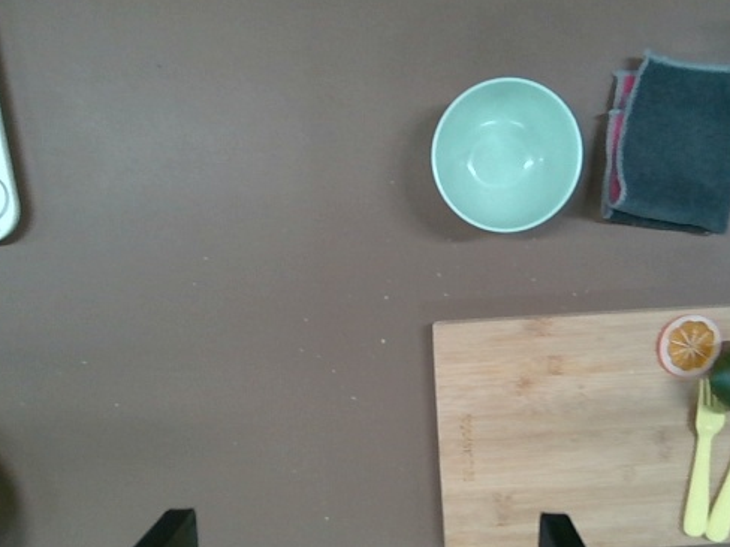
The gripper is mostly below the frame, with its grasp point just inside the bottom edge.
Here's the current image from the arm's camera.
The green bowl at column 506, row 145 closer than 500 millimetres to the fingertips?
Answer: yes
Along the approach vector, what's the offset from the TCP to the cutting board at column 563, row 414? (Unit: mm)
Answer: 370 millimetres
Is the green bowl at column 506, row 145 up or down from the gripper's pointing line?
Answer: up
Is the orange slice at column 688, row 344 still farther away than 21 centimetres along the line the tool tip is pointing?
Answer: yes
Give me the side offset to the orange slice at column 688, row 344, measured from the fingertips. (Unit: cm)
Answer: right 27 centimetres
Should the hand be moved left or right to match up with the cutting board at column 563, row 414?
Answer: right
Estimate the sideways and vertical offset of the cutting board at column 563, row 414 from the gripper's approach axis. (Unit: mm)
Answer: right 156 millimetres, then down 76 millimetres
